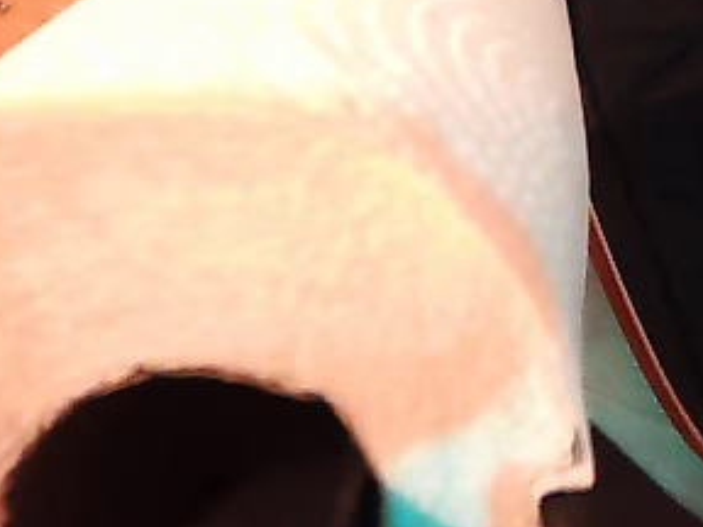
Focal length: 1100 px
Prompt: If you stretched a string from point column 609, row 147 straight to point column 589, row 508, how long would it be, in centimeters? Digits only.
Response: 35.2

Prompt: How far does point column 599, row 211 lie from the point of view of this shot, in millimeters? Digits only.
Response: 435

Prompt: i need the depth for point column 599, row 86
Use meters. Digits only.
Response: 0.433

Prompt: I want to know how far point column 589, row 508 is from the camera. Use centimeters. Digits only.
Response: 9.6

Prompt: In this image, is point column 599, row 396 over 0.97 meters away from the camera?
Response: no

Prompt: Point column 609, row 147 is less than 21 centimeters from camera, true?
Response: no

